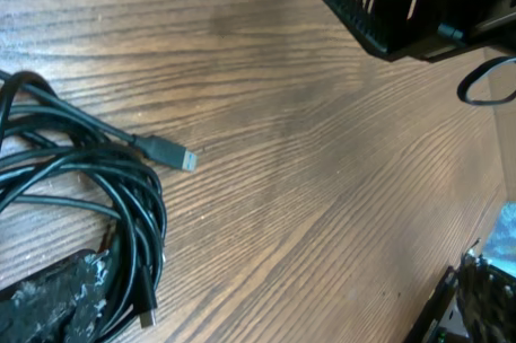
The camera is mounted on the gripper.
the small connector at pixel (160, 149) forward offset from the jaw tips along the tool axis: 4.6 in
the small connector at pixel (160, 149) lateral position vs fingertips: 2.8 in to the left
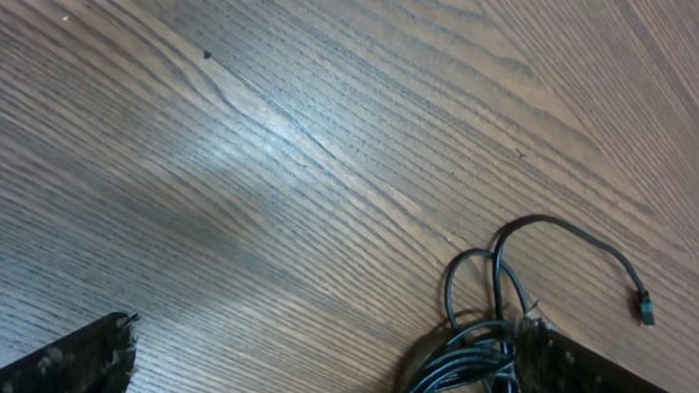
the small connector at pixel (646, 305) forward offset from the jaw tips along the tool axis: 7.6 in
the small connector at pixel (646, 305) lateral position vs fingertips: 10.8 in to the right
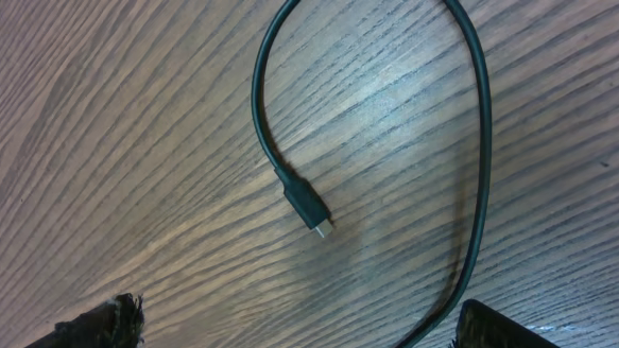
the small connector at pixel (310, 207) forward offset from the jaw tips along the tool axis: 3.1 in
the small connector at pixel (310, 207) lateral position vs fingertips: 0.1 in to the right
